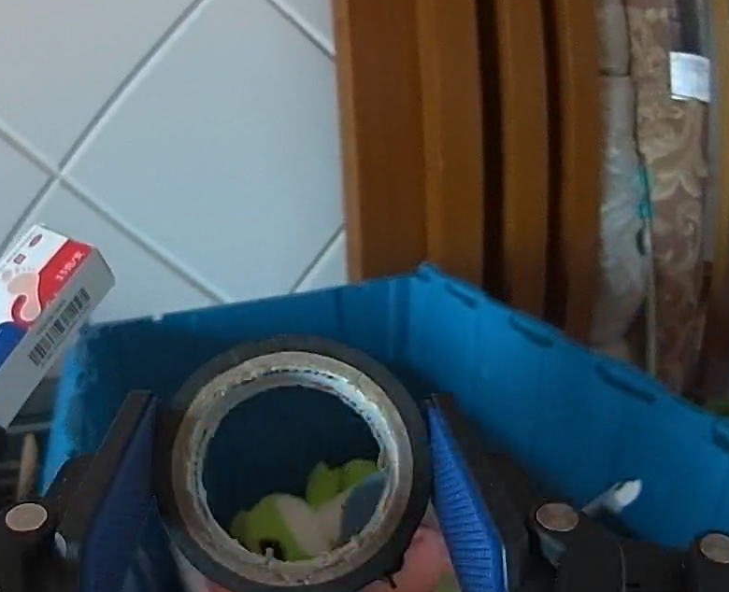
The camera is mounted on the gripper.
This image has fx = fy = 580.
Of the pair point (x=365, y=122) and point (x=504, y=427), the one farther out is point (x=365, y=122).
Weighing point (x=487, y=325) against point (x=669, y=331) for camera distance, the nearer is point (x=487, y=325).
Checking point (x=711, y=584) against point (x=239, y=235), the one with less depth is point (x=711, y=584).
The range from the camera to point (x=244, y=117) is eighty-five centimetres.
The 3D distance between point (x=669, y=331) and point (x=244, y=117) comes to ninety-six centimetres.
